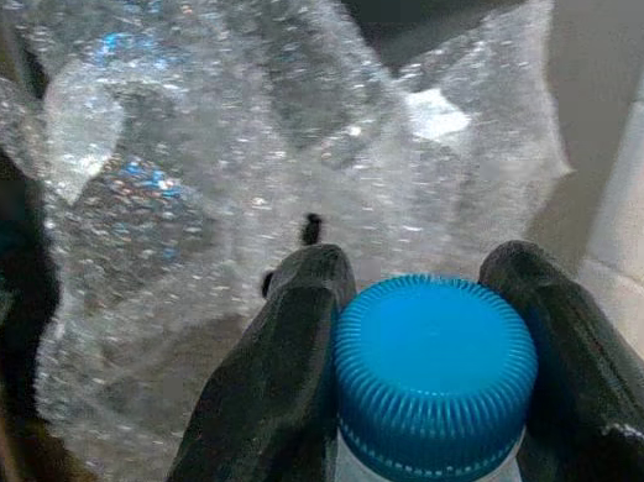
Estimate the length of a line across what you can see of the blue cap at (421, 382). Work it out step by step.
True size ≈ 2.6 cm
Opposite edges: (338, 382), (533, 382)
Apparent size = 533 − 338 = 195 px
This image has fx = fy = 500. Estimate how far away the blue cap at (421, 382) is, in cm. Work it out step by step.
Depth = focal length × true size / apparent size = 500 × 2.6 / 195 = 6.7 cm
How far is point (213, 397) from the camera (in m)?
0.061
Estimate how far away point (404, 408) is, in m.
0.063
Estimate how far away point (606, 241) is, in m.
0.726
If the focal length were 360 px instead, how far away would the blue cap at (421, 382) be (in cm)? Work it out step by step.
Depth = focal length × true size / apparent size = 360 × 2.6 / 195 = 4.8 cm
